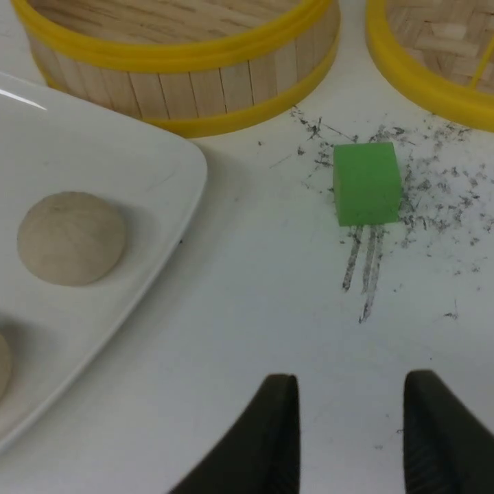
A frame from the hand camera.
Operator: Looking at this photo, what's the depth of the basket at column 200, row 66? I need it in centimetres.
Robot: About 36.6 cm.
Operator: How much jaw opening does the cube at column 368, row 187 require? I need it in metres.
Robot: About 0.038 m.
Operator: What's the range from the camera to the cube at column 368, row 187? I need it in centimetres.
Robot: About 34.1 cm.
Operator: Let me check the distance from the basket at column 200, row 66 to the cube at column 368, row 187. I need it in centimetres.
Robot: About 12.4 cm.
